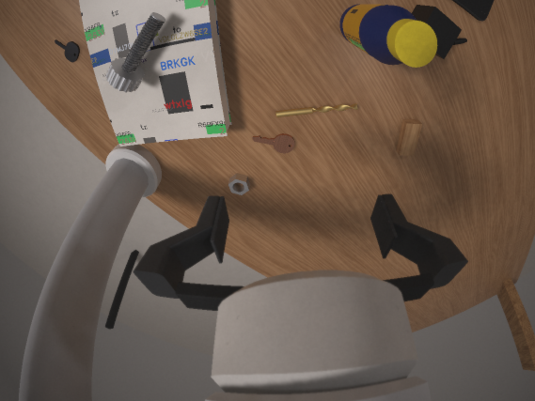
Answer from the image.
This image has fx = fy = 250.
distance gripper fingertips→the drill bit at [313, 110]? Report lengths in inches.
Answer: The drill bit at [313, 110] is 6.8 in away.
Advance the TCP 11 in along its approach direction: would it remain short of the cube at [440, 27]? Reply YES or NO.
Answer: NO
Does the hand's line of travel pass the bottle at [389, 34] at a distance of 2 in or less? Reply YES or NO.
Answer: NO
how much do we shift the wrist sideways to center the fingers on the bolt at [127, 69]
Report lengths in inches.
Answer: Roughly 6.1 in left.
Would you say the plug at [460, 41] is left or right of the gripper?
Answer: For the plug at [460, 41], it's right.
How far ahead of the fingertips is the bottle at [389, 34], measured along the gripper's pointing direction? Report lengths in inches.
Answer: Looks like 2.5 in.
